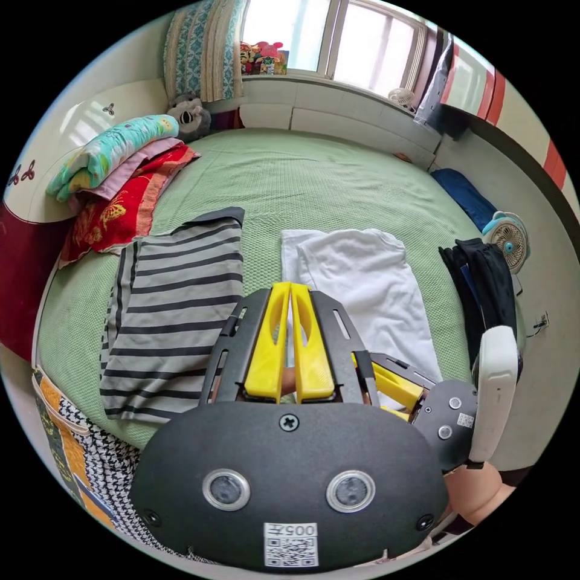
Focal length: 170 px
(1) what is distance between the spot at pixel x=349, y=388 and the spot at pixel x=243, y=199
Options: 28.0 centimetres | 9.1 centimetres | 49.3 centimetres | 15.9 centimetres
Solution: 49.3 centimetres
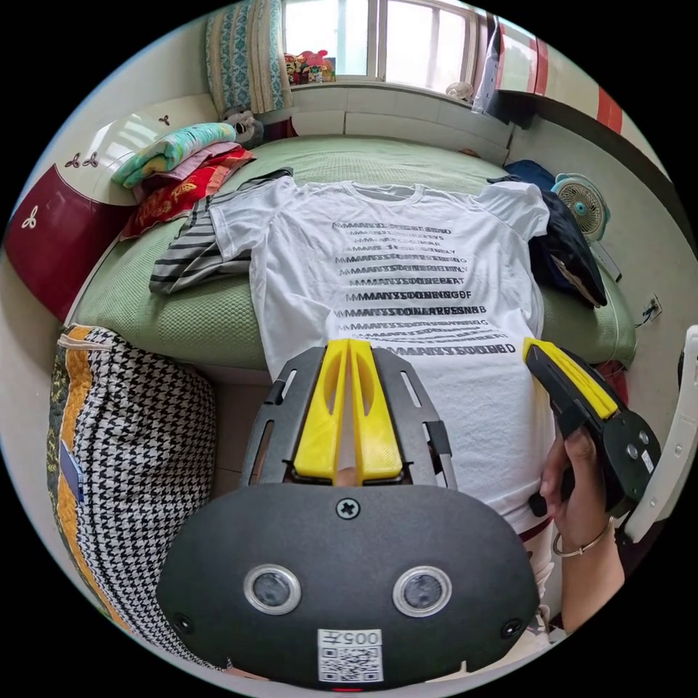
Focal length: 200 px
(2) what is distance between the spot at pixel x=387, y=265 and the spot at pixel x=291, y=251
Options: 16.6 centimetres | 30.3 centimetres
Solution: 16.6 centimetres
